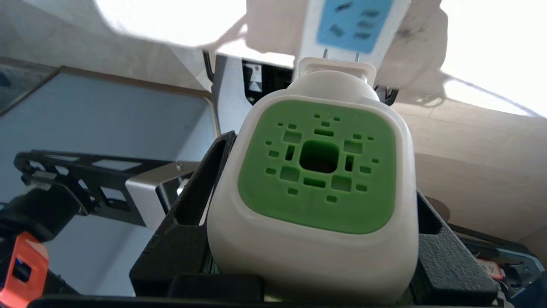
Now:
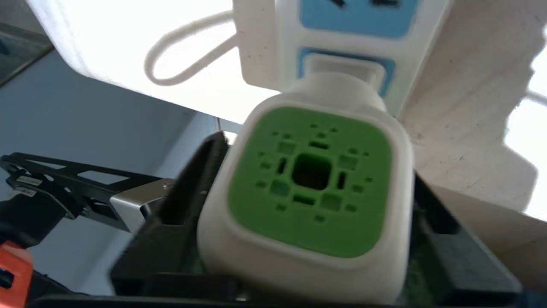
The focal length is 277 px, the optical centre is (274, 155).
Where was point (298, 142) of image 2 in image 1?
moved
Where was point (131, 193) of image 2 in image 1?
[145, 176]
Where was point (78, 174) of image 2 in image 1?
[92, 163]
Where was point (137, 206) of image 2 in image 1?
[152, 187]
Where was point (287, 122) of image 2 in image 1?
moved
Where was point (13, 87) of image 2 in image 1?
[16, 114]
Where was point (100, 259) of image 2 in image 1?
[108, 272]
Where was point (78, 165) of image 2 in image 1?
[91, 156]
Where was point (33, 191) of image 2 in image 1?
[48, 184]
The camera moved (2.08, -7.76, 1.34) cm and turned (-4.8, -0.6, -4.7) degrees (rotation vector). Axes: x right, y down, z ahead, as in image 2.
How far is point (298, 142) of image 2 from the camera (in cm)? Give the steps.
In image 1: it moved, so can't triangulate
Depth ≈ 7.7 cm
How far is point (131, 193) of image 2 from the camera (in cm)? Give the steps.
In image 1: (145, 176)
Lens distortion: small
Without the rotation = (145, 176) rotated by (4.8, 0.6, 4.7) degrees = (148, 142)
Disparity in y = 142 − 193 = -51 px
Pixels from centre = 142 − 155 = -13 px
Depth = (focal length × move down − pixels from centre × move ahead) / disparity = (277 × (-7.76) − (-13) × 1.34) / (-51) = (-2149.52 − (-17.42)) / (-51) = -2132.1 / (-51) = 41.8 cm
